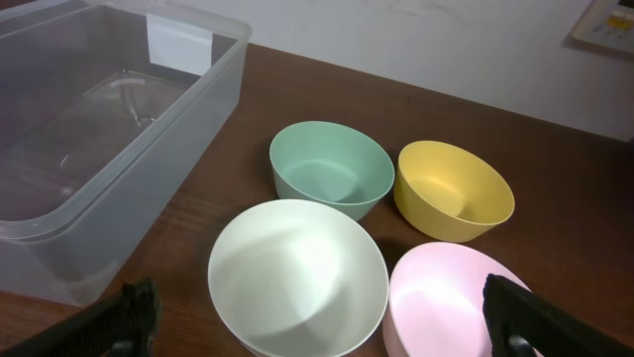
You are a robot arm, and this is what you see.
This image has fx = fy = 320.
Prompt: Poking the container located at (122,68) so it moves toward the image's vertical centre line: left or right side?
Response: left

Prompt: If you swept your gaze across the photo from one side edge to the other, which edge, right or left, should you start from to reach the container located at (122,68) as early as possible?
Response: left

Prompt: Is it false or true that the yellow cup located at (454,199) lies on the side of the teal cup located at (333,168) opposite the left?
Response: true

Prompt: Suppose the yellow cup located at (454,199) is slid to the right in the camera's view while the gripper stays still. Relative to the gripper, is the yellow cup located at (454,199) moving away from it or toward it?
Response: away from it

